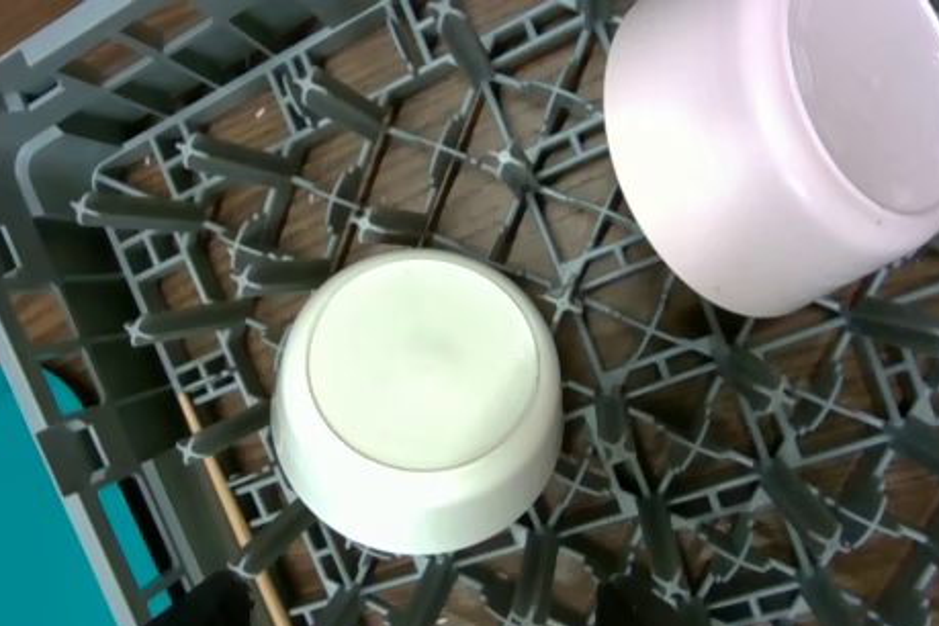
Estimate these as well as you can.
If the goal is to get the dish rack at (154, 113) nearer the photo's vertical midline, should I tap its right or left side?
left

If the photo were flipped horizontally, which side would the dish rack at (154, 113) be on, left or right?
right

